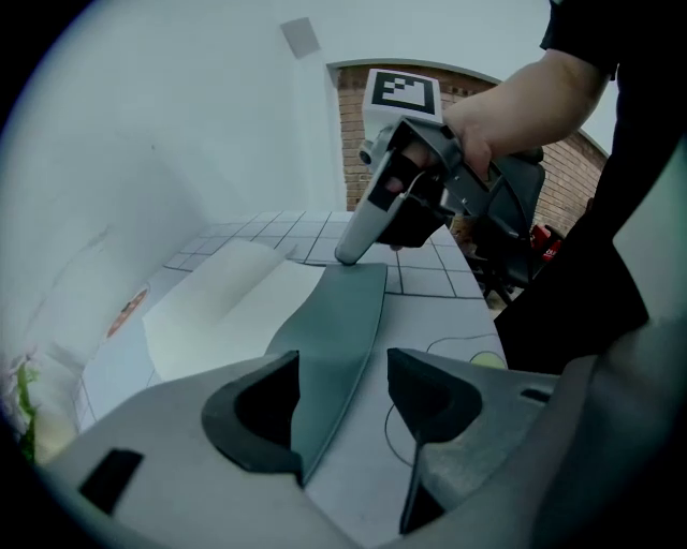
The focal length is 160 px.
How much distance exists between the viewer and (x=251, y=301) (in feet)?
0.583

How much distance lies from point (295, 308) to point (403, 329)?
11.5cm

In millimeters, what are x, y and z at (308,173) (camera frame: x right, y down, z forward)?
(-237, -639, 934)

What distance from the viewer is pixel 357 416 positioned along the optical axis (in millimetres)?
98

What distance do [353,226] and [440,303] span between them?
0.135 m

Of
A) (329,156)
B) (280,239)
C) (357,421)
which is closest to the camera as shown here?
(357,421)

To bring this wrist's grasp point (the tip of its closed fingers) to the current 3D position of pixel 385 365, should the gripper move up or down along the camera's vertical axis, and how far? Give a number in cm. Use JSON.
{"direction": "down", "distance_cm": 2.8}

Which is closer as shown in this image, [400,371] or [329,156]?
[400,371]

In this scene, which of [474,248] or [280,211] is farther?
[474,248]

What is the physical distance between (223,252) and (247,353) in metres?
0.215

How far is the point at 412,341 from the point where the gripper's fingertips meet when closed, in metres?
0.066

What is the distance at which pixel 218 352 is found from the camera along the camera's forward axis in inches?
5.13

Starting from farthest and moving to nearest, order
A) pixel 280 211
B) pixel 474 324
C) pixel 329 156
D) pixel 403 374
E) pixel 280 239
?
pixel 329 156 > pixel 280 211 > pixel 280 239 > pixel 474 324 > pixel 403 374

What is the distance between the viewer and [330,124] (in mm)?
760

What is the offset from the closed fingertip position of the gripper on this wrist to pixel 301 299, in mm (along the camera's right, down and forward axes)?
(-59, -22, 71)

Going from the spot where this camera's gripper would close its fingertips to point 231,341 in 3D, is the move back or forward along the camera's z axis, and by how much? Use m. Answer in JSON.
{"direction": "forward", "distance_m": 0.030}

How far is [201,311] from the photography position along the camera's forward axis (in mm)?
164

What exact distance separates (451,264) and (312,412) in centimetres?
25.4

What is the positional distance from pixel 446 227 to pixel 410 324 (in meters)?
0.263

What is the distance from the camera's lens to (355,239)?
0.132 m

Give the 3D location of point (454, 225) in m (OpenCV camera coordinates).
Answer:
(0.878, -0.378, 1.141)

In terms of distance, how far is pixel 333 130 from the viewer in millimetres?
815

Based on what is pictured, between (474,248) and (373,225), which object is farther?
(474,248)

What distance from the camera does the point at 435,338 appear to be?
14.3 cm

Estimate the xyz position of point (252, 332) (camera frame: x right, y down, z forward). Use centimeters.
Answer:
(-9.6, 6.3, 14.9)

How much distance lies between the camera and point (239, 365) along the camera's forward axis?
2.34 inches

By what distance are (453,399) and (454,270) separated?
216mm
